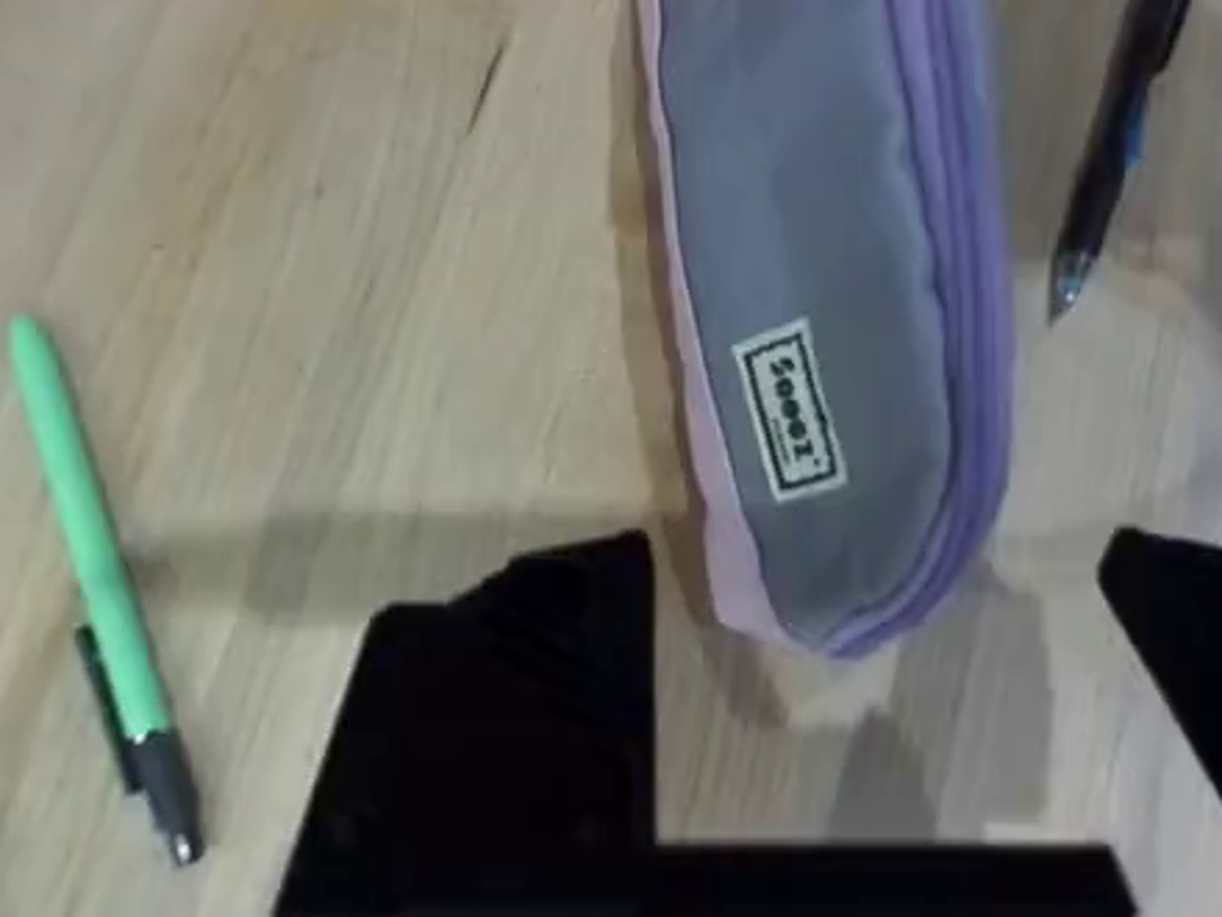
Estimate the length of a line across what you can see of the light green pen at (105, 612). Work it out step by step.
Physical size ≈ 14.5 cm
Opposite edges: (16, 321), (182, 863)
Apparent size = √((182 - 16)² + (863 - 321)²) = 567 px
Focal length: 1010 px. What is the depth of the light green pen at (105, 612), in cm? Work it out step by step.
Distance = focal length · physical size / apparent size = 1010 · 14.5 / 567 = 25.8 cm
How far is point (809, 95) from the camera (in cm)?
22.3
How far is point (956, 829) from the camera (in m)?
0.28
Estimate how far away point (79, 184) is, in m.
0.28
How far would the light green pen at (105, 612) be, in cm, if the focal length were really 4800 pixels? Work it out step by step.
Distance = focal length · physical size / apparent size = 4800 · 14.5 / 567 = 122.8 cm
